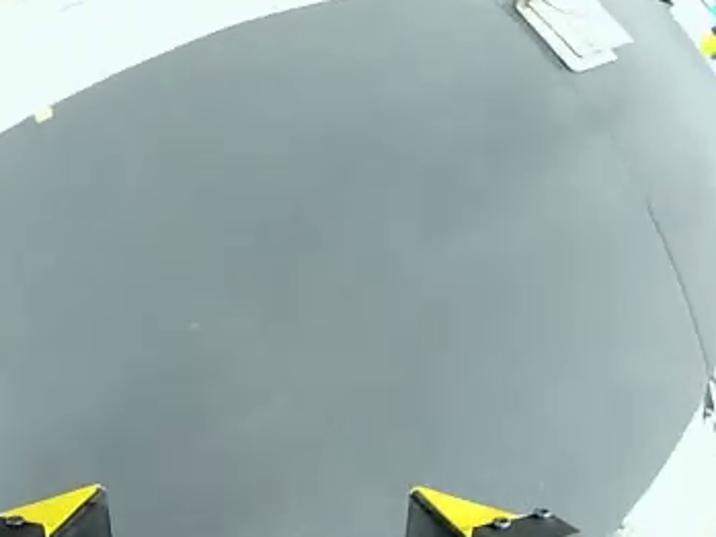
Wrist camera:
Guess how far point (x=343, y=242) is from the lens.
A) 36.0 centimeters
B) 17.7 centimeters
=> A)
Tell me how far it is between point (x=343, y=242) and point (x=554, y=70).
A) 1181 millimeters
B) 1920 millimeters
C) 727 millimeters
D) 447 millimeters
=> D)
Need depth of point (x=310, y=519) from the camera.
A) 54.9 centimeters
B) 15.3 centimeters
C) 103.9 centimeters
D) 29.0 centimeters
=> D)
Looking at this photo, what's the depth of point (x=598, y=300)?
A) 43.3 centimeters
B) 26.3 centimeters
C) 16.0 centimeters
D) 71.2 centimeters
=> A)
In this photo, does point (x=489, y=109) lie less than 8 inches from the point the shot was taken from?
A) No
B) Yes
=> A)
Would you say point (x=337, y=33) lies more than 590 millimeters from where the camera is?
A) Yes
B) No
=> B)
